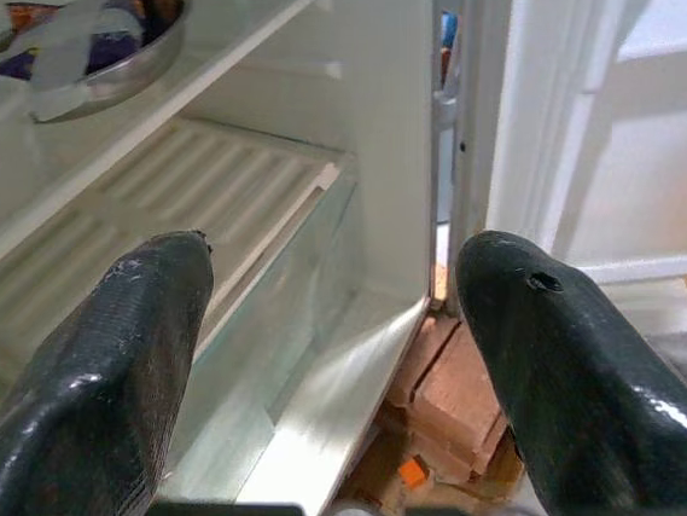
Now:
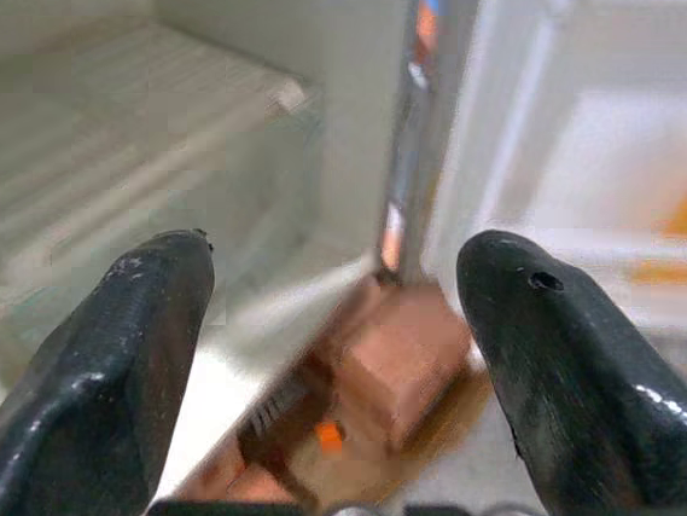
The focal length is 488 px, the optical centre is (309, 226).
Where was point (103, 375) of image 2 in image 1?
on the gripper
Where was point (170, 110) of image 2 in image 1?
[224, 217]
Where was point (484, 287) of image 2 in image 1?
on the gripper
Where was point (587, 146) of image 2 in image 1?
[624, 172]
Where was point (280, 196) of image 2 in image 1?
[330, 262]
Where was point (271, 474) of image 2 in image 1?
out of view
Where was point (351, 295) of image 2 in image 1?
[412, 339]
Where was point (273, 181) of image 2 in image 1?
[322, 252]
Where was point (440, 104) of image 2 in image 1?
[473, 159]
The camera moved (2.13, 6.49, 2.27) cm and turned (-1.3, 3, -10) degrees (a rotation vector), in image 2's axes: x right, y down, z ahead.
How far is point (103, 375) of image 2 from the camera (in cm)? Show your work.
Match in image 1: it moves with the camera, so can't triangulate
Depth: about 5.8 cm
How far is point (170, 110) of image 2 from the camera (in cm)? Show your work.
Match in image 1: (224, 217)
Lens distortion: small
Without the rotation = (224, 217) rotated by (1.3, -3, 10) degrees = (201, 189)
Parallax in y = 189 - 110 = 79 px
Pixels from centre = 189 - 226 = -37 px
Depth = (focal length * move down - pixels from centre * move ahead) / parallax = (488 * 6.49 - (-37) * 2.27) / 79 = (3167.12 - (-83.99)) / 79 = 3251.11 / 79 = 41.2 cm
